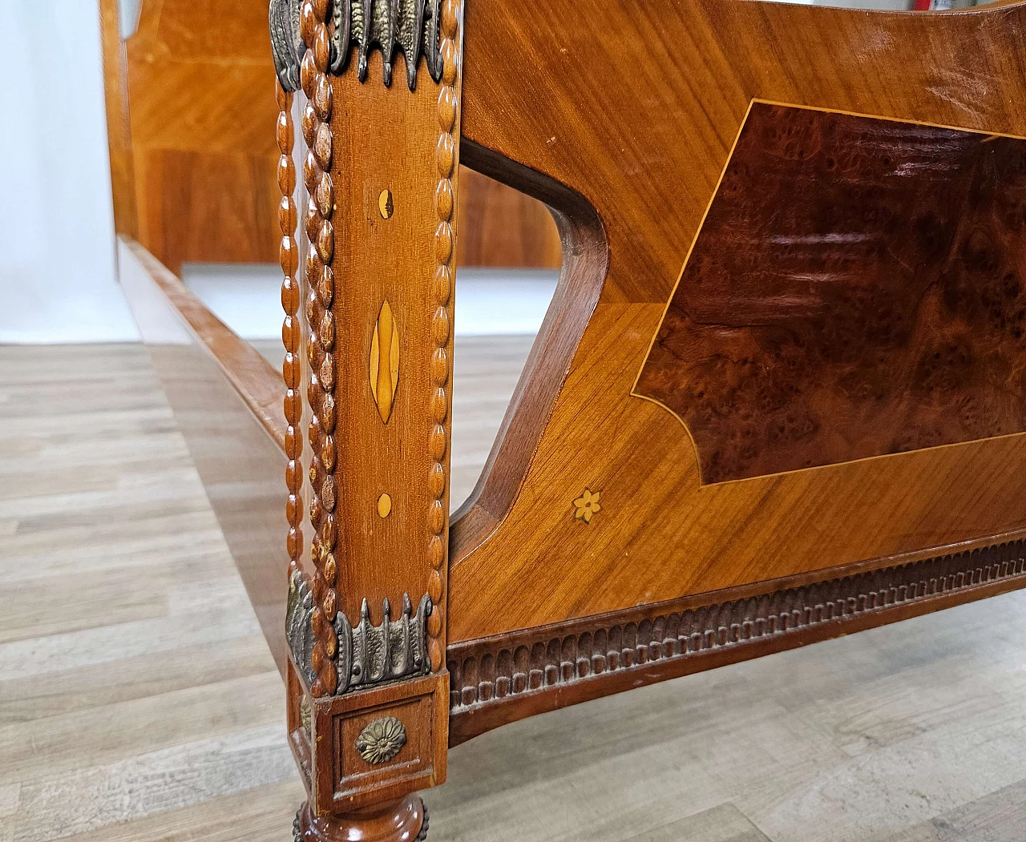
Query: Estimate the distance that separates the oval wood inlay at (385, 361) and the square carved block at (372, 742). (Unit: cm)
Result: Best guess: 26.7 cm.
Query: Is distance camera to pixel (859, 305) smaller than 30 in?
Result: No.
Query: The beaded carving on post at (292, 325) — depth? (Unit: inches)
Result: Maybe 30.9 in.
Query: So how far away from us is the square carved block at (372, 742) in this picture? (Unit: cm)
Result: About 83.3 cm.
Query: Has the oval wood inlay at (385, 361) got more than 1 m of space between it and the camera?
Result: No.
